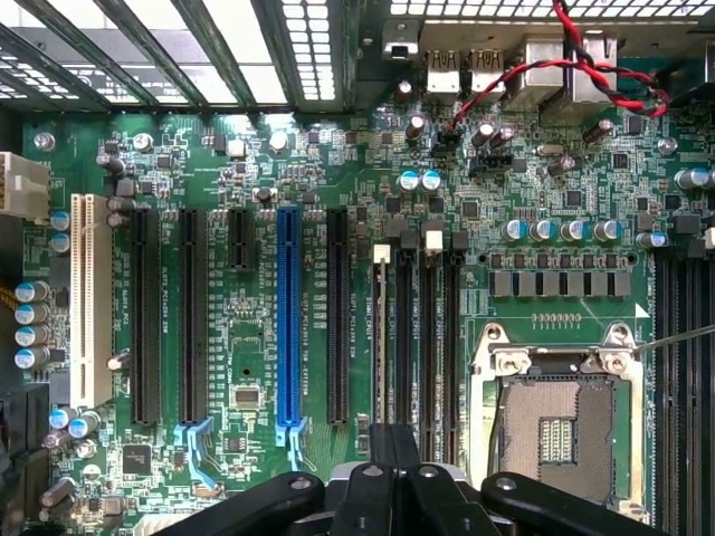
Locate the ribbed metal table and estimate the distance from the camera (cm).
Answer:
I'd need a view that shows the ribbed metal table, and this one doesn't.
How far is the board at pixel (x=225, y=155) from where the picture was taken (cm)? Round it.
Answer:
19 centimetres
